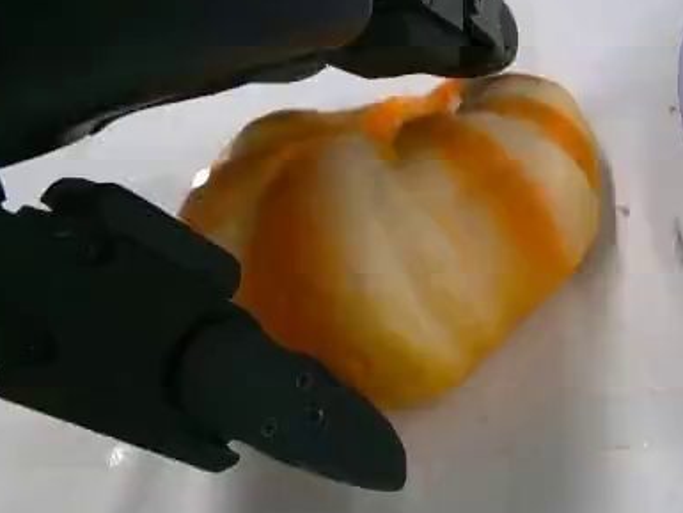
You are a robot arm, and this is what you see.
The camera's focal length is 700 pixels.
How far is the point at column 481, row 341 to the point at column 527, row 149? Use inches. 1.7 inches
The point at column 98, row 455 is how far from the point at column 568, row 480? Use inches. 4.6 inches
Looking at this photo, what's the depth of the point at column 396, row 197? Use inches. 5.5 inches
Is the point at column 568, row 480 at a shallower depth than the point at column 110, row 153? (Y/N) Y
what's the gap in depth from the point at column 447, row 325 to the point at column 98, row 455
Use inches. 1.8 inches
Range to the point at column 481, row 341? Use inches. 5.7 inches
